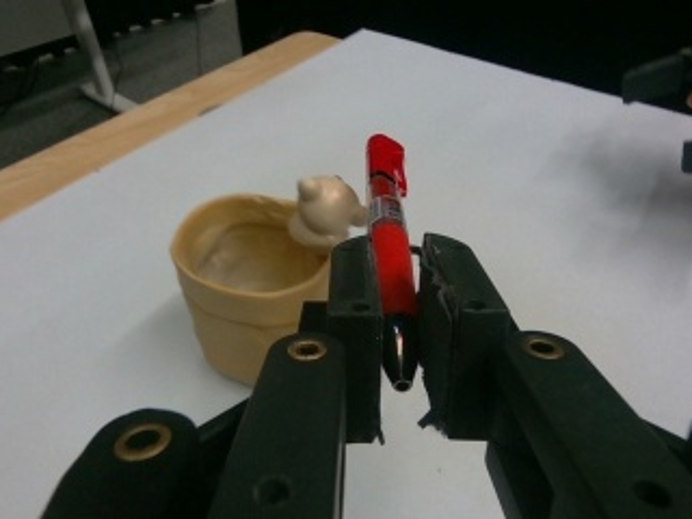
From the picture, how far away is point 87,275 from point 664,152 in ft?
1.61

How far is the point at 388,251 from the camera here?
4.58 inches

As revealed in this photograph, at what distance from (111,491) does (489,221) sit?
0.33 m

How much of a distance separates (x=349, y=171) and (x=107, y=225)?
18.7 centimetres

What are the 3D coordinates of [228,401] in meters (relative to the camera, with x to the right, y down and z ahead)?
(-0.061, 0.073, 0.241)

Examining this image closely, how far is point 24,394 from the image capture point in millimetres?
241

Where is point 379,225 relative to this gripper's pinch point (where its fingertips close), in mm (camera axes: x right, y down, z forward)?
(-2, -17, 13)

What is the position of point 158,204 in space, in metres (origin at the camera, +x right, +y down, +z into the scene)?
(-0.140, -0.041, 0.353)

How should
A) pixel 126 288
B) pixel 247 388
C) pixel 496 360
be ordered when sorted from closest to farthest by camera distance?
pixel 496 360 < pixel 247 388 < pixel 126 288

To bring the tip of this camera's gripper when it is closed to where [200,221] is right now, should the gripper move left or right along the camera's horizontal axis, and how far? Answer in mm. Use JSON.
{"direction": "left", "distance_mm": 82}

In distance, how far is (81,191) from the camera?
1.187 feet

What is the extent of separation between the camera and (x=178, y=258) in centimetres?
20.5

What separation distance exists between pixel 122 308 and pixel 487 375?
25.8cm

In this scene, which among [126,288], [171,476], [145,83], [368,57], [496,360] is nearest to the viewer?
[171,476]

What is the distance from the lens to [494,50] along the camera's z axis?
0.85m

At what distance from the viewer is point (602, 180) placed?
1.284 feet

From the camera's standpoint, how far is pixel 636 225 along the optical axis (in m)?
0.35

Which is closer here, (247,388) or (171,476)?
(171,476)

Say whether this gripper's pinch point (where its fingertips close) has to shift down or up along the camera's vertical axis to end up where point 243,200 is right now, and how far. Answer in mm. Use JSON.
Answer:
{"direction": "up", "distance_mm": 38}

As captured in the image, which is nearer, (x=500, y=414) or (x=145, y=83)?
(x=500, y=414)

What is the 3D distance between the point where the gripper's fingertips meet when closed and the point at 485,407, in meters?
0.04

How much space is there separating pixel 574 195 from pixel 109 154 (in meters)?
0.41

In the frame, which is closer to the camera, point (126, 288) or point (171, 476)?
point (171, 476)

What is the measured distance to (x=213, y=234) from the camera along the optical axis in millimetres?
239

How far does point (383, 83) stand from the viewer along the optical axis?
508 millimetres

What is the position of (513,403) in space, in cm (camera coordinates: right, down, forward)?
(2.4, 2.1, 6.7)

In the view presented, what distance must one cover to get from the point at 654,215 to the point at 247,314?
0.33 m
